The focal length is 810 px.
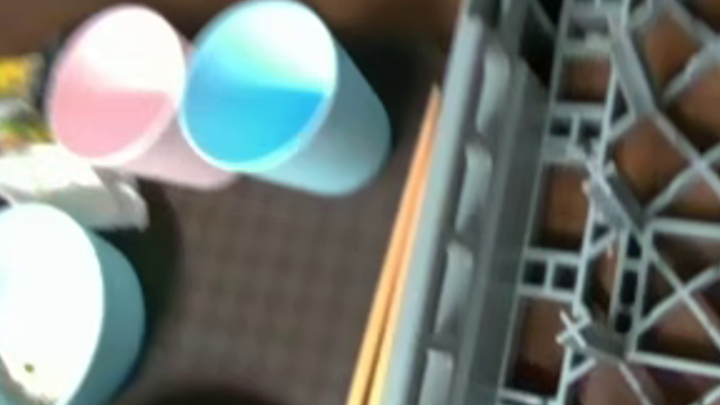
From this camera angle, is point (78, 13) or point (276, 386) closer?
point (276, 386)

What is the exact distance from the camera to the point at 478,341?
322 mm

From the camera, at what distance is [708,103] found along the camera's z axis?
1.106 ft

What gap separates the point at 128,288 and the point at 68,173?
3.06 inches

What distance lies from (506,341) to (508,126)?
0.297ft

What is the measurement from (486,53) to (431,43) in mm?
118

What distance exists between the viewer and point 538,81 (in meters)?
0.35

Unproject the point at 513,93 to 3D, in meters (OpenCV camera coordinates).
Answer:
(0.063, -0.044, 0.326)

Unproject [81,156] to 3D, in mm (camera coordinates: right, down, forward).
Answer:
(-125, -21, 384)

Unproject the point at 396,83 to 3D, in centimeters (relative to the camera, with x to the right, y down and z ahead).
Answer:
(2.0, -6.1, 41.5)

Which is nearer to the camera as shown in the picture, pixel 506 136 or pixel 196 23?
pixel 506 136

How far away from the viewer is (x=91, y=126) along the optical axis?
1.320 feet

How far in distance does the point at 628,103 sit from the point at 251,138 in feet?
0.56

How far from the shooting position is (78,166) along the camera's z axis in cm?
46.3

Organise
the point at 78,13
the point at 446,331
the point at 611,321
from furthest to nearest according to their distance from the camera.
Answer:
the point at 78,13, the point at 611,321, the point at 446,331

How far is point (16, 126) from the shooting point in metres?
0.48

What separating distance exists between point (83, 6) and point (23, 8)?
0.05 metres

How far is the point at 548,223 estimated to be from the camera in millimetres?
355

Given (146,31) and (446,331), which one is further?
(146,31)

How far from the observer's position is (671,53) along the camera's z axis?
1.150 ft

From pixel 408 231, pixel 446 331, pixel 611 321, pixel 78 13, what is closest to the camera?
pixel 446 331

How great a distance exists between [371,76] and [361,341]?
0.445ft

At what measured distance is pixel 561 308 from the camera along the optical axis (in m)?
0.34
